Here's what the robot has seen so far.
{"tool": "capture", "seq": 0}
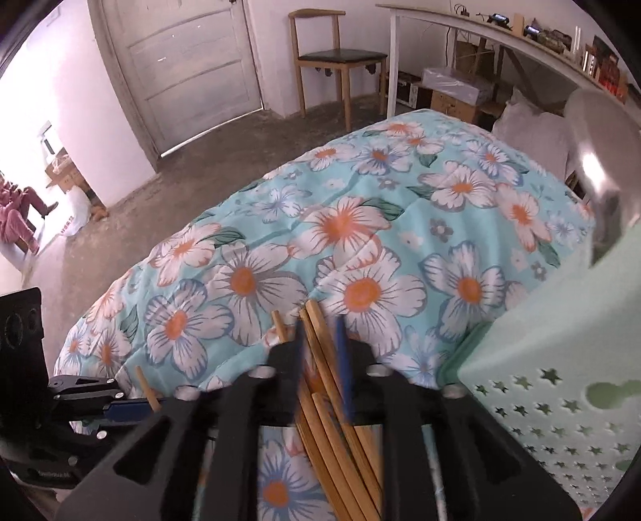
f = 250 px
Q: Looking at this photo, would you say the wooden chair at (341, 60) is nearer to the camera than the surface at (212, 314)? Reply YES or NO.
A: NO
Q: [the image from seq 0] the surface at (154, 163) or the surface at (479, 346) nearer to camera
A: the surface at (479, 346)
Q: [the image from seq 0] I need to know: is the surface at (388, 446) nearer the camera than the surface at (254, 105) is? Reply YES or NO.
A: YES
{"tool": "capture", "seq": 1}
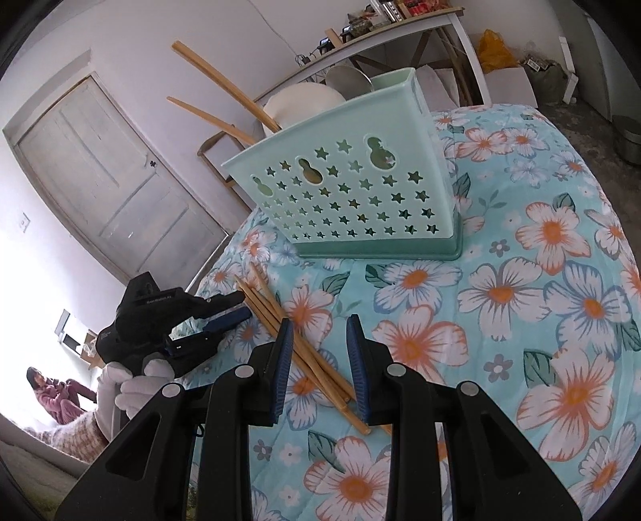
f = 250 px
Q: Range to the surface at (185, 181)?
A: 1526 mm
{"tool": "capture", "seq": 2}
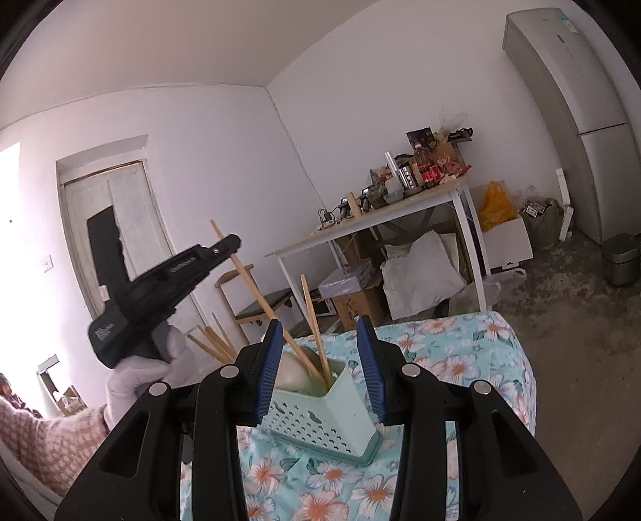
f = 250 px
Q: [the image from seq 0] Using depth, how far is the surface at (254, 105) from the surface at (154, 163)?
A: 780 mm
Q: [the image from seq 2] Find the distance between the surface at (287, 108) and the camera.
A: 2568 mm
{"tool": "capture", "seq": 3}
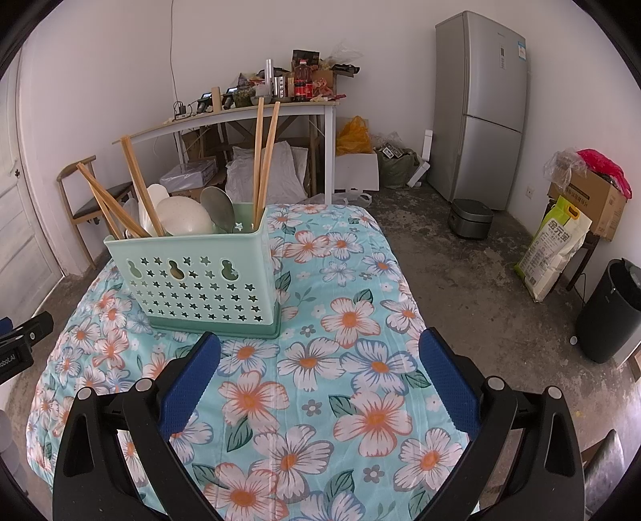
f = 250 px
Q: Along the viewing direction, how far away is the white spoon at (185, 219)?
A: 200 mm
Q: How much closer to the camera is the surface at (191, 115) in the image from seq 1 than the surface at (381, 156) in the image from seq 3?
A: 406 mm
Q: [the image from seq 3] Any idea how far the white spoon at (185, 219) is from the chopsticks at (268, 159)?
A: 95 mm
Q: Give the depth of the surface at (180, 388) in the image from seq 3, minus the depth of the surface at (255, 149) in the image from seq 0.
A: -1094 mm
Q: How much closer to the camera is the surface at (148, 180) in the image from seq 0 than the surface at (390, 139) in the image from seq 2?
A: 840 mm
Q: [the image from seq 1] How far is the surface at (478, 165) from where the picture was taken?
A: 204 mm
